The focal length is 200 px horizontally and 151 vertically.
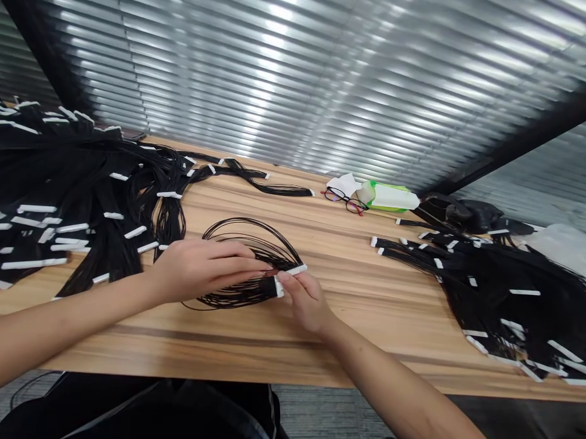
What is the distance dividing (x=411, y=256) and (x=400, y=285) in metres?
0.107

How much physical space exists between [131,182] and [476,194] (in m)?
1.078

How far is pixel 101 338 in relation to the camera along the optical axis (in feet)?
0.677

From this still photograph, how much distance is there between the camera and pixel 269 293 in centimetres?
22.8

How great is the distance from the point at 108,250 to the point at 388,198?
23.82 inches

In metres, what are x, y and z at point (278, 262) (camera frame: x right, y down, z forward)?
(-0.019, 0.066, 0.237)

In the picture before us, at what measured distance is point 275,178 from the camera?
1.732ft

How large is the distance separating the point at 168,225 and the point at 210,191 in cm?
14.4

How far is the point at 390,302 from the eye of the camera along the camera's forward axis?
15.24 inches

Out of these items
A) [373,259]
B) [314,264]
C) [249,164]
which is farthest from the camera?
[249,164]

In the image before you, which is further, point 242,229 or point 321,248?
point 321,248

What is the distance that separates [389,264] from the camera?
0.454m

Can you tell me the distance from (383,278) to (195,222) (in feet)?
1.282

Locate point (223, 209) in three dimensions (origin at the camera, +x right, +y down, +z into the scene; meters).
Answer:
(-0.147, -0.028, 0.401)

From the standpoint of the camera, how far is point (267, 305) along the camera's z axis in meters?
0.303

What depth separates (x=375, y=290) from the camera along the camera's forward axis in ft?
1.288

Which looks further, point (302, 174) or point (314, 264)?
point (302, 174)

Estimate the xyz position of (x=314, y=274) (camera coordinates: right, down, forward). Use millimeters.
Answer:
(36, 130, 371)

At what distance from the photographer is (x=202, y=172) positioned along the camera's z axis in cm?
43.1

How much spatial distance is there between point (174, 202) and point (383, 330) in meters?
0.460

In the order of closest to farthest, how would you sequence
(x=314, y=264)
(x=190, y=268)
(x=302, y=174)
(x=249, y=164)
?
1. (x=190, y=268)
2. (x=314, y=264)
3. (x=249, y=164)
4. (x=302, y=174)

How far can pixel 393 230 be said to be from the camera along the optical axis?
0.546 meters
